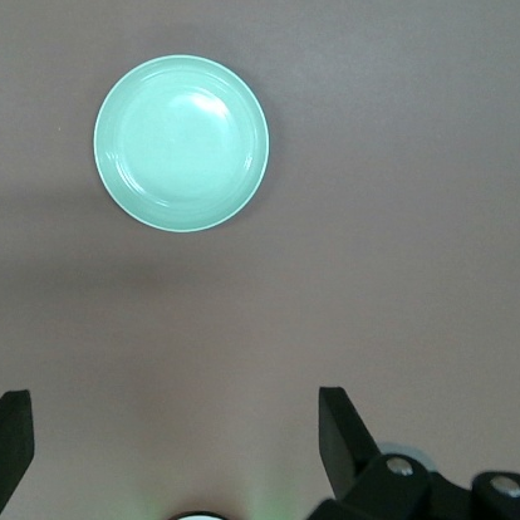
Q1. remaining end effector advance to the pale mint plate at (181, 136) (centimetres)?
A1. 41.9 cm.

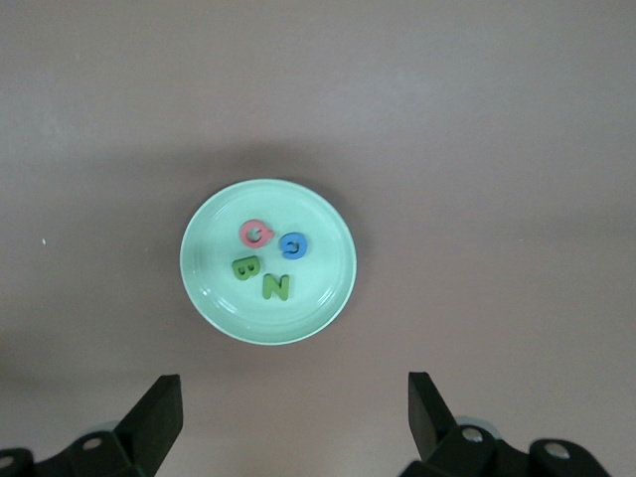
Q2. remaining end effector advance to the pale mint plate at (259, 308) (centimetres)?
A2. 30.0 cm.

